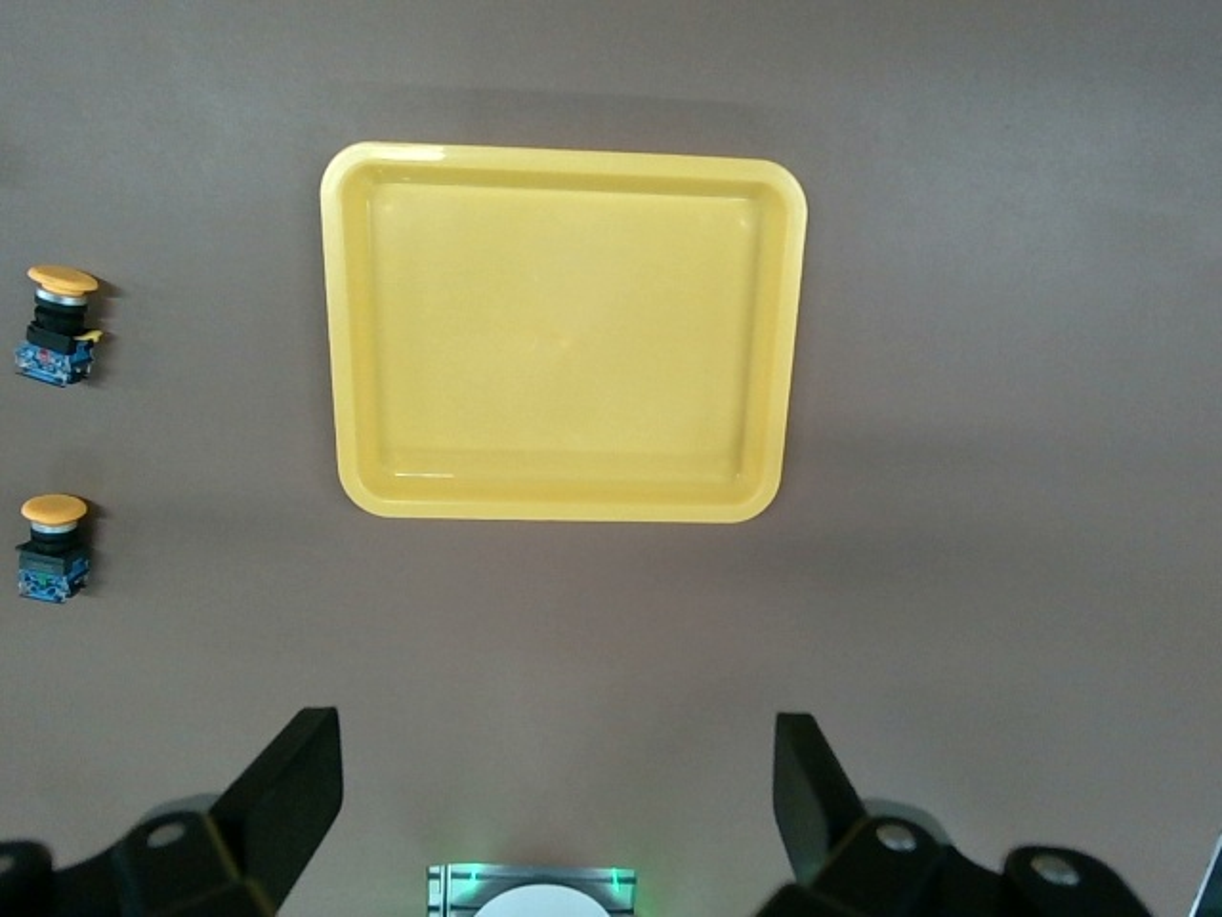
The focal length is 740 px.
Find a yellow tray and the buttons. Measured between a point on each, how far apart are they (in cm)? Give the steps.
Yellow tray: at (566, 337), depth ≈ 55.4 cm
Buttons: at (52, 543), depth ≈ 55.2 cm
Offset in the image plane ≈ 41.8 cm
Depth offset = 55.4 - 55.2 = 0.2 cm
Straight-line distance = √(offset in the image plane² + depth offset²) = √(41.8² + 0.2²) = 41.8 cm
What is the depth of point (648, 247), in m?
0.539
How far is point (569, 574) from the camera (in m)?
0.608
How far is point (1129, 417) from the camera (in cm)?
59.3
